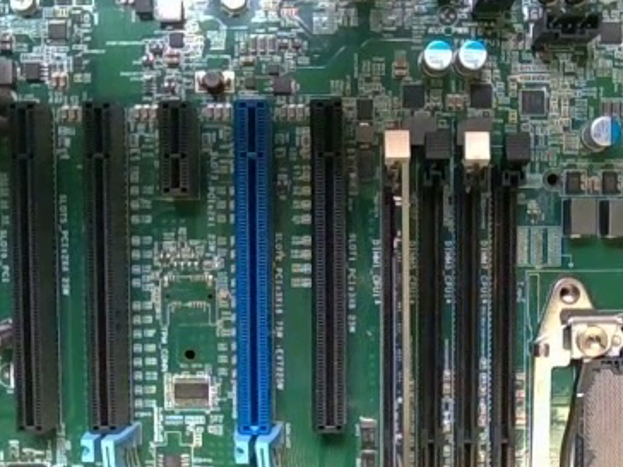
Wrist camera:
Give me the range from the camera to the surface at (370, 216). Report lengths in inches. 7.4 in.
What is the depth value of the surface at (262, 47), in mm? 191 mm.
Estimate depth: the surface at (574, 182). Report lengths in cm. 18.5 cm.
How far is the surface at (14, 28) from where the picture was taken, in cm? 19.6 cm.
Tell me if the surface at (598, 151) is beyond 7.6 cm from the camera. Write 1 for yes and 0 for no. 1
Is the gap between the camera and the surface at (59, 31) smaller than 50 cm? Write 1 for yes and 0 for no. 1
